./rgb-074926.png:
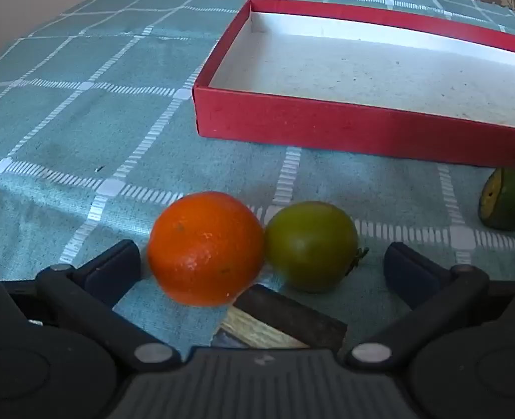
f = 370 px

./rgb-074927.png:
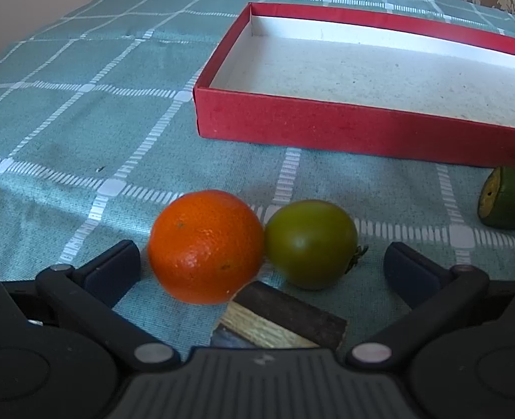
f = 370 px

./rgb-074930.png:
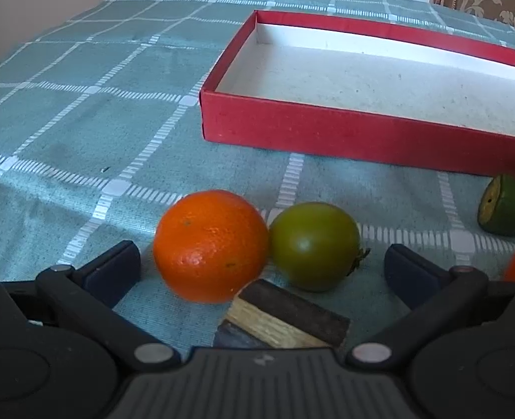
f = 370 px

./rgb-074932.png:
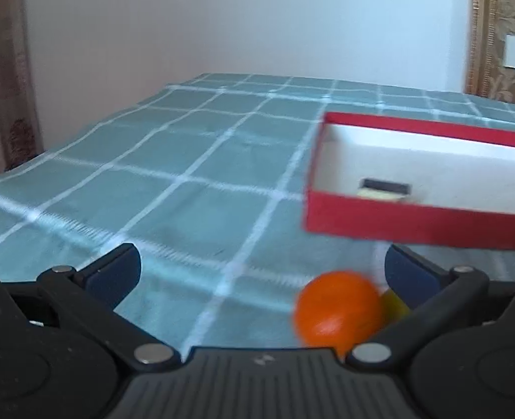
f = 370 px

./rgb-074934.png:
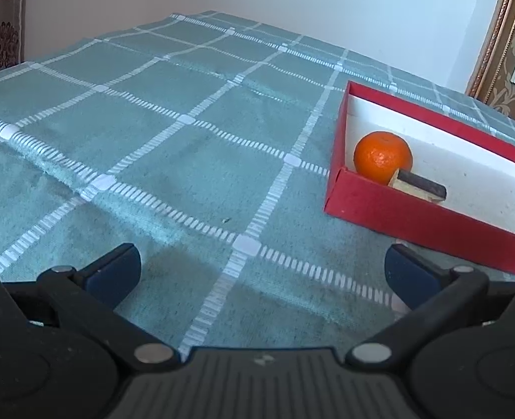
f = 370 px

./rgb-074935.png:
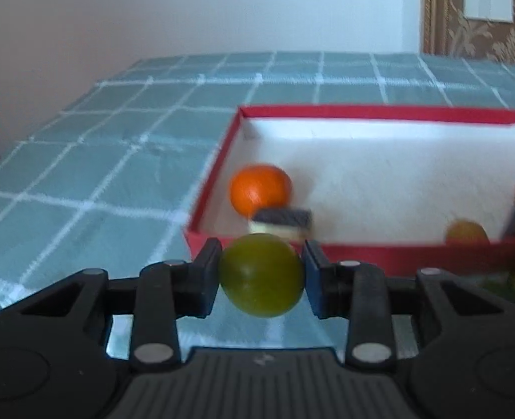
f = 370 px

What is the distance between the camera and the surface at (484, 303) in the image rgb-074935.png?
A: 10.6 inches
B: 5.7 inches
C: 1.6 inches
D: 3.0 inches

D: 3.0 inches

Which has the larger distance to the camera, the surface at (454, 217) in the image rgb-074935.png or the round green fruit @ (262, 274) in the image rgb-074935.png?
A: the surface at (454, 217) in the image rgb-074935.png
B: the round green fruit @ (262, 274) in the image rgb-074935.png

A: the surface at (454, 217) in the image rgb-074935.png

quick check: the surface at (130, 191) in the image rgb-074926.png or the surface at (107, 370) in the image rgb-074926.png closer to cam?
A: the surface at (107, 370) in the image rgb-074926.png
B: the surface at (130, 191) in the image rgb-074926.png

A: the surface at (107, 370) in the image rgb-074926.png

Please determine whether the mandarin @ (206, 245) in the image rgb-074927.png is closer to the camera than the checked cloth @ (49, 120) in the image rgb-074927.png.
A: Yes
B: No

A: Yes

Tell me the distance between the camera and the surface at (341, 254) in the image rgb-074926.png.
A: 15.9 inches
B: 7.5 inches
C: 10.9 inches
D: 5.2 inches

D: 5.2 inches

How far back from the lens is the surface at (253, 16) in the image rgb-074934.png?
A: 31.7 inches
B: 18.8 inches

A: 31.7 inches

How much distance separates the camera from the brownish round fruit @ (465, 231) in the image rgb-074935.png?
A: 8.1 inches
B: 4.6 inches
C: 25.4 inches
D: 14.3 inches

A: 8.1 inches

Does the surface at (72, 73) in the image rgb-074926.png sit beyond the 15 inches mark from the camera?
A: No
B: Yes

A: No

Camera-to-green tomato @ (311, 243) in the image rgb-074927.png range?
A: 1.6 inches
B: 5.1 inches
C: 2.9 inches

B: 5.1 inches

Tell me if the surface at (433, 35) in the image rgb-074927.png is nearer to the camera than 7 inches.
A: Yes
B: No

B: No

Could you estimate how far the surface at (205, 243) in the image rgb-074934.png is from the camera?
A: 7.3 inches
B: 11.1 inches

A: 7.3 inches

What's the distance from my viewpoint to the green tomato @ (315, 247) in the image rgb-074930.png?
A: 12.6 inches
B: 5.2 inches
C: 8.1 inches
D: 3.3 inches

B: 5.2 inches

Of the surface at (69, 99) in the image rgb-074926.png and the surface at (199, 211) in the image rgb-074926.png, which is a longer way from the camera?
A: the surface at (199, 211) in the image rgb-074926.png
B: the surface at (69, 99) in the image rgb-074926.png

B: the surface at (69, 99) in the image rgb-074926.png

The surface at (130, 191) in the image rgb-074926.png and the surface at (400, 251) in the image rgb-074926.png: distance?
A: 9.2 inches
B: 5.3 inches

B: 5.3 inches

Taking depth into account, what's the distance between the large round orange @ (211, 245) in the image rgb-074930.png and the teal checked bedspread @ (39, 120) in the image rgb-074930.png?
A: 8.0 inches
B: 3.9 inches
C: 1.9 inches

A: 8.0 inches

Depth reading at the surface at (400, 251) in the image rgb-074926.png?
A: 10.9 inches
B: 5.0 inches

B: 5.0 inches

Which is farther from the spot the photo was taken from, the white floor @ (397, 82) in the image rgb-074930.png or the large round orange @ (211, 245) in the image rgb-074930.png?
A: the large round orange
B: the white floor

B: the white floor

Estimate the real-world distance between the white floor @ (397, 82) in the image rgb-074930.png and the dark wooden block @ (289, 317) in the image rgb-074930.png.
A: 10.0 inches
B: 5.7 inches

A: 10.0 inches

